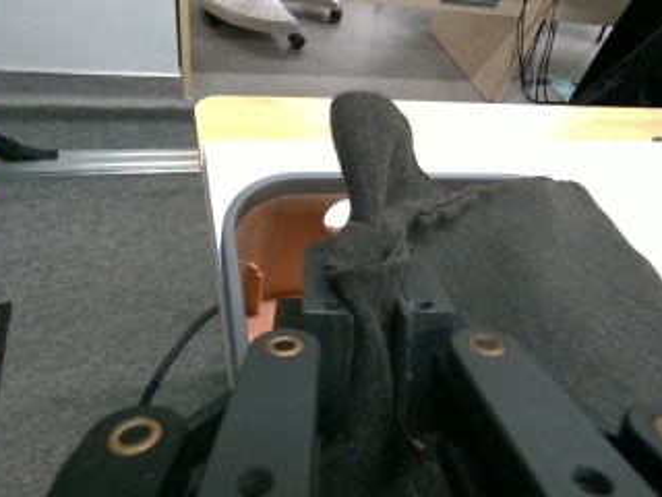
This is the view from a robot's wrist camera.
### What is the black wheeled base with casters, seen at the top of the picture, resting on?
The wheeled base is resting on the grey floor.

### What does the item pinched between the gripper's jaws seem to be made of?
Woven fabric

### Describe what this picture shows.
A black gripper holds a dark grey cloth over a grey-rimmed bin with an orange-brown inside, next to a white tabletop with a pale wood edge in a carpeted room.

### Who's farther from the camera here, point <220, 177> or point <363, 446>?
point <220, 177>

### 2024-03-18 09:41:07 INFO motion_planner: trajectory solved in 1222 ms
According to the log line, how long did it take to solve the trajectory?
The trajectory was solved in 1222 ms.

